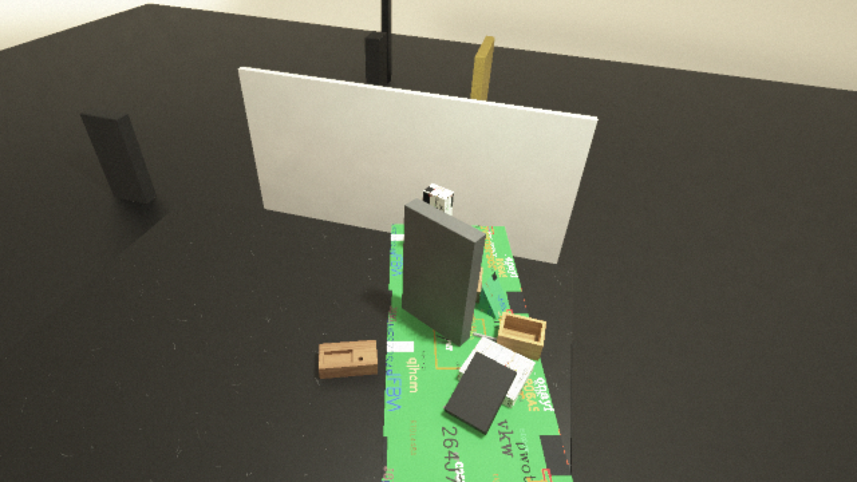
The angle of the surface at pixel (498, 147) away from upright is 0°.
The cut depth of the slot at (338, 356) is 1 cm.
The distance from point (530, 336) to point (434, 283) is 22 cm.
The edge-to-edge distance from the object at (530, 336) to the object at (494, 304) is 2 cm.
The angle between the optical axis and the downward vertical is 52°.
